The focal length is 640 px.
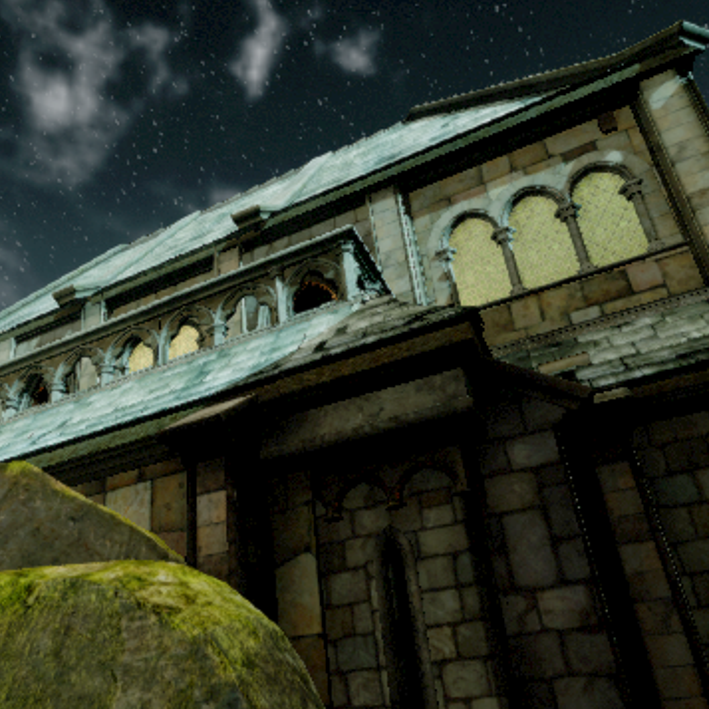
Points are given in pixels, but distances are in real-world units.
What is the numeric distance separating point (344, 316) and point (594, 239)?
9.72m

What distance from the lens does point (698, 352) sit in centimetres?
747

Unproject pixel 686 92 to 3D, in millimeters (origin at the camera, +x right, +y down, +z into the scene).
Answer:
(4745, -3732, 10284)

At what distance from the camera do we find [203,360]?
8.07 m

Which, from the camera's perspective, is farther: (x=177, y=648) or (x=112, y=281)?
(x=112, y=281)

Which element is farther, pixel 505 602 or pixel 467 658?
pixel 505 602

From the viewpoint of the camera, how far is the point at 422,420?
571cm

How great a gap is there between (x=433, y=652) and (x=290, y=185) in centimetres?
1210

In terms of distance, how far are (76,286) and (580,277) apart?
31.7 ft

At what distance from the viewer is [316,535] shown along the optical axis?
5.81 metres

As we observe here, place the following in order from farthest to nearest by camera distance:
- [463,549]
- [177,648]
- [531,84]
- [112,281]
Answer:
1. [112,281]
2. [531,84]
3. [463,549]
4. [177,648]

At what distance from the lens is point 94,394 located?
343 inches

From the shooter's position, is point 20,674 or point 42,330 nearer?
point 20,674

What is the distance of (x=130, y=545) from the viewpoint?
4.55 metres

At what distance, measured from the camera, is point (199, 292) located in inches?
355

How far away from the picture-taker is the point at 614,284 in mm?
9413

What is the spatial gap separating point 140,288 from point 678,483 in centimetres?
1035

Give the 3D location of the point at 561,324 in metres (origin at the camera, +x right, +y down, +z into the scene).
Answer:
(2.87, -0.37, 9.43)

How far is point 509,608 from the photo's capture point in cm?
530

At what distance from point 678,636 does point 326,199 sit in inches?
343

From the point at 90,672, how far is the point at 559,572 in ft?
13.5

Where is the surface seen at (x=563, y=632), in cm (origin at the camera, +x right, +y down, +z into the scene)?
(166, 225, 508)

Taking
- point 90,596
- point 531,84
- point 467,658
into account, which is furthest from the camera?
point 531,84
